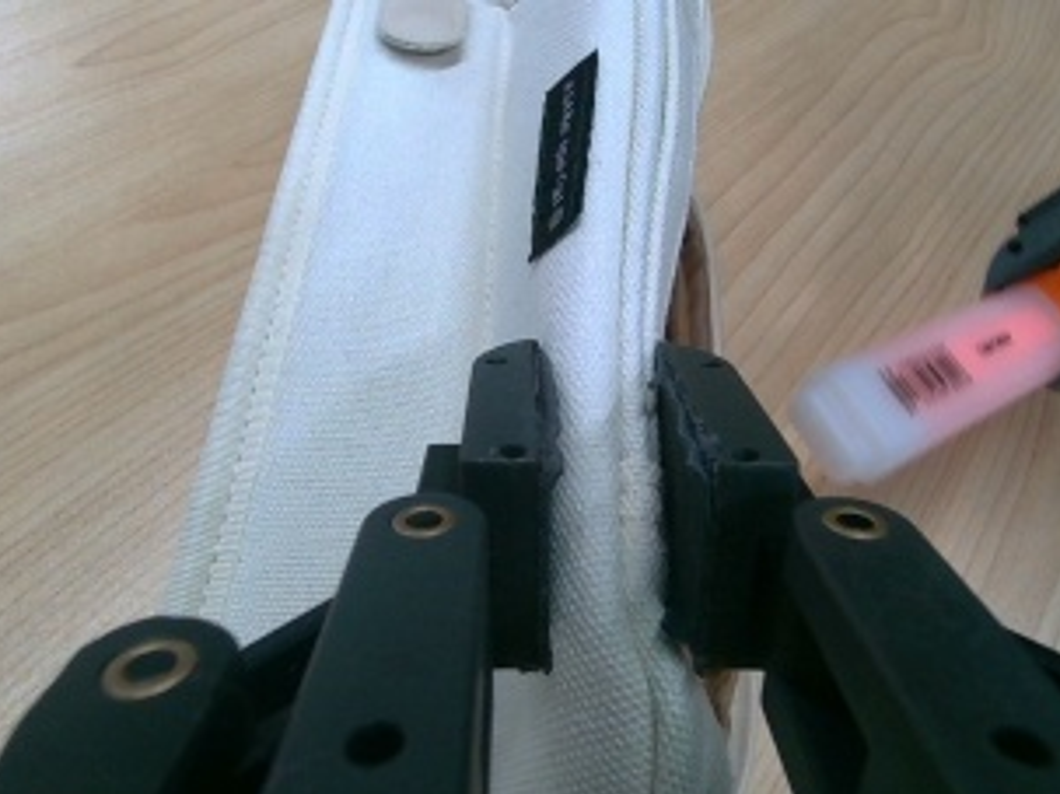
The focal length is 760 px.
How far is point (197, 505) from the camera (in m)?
0.160
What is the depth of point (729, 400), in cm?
9.6
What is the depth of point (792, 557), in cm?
7.5
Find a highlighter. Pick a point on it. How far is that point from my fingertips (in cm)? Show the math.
Where the fingertips would meet: at (617, 433), depth ≈ 11.2 cm
Highlighter: at (886, 403), depth ≈ 15.4 cm
Ahead = object depth − fingertip depth = 15.4 − 11.2 = 4.2 cm
Right of the fingertips ≈ 5.9 cm
Down from the fingertips ≈ -0.5 cm
Straight-line distance = √(ahead² + right² + down²) = √(4.2² + 5.9² + (-0.5)²) = 7.3 cm
